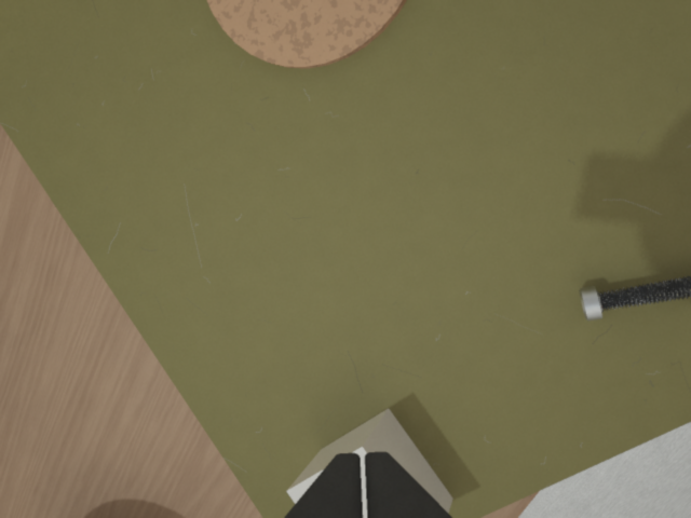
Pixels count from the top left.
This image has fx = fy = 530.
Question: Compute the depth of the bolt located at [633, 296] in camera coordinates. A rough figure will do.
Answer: ~19 cm.

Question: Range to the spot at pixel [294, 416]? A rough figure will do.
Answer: ~26 cm.

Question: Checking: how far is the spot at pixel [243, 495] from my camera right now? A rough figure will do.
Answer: ~28 cm.

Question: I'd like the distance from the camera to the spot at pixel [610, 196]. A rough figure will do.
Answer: ~19 cm.

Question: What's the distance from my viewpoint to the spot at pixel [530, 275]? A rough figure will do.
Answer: ~21 cm.

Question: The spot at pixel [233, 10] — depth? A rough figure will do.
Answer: ~23 cm.

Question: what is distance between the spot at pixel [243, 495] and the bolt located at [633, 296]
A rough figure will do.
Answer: ~21 cm.

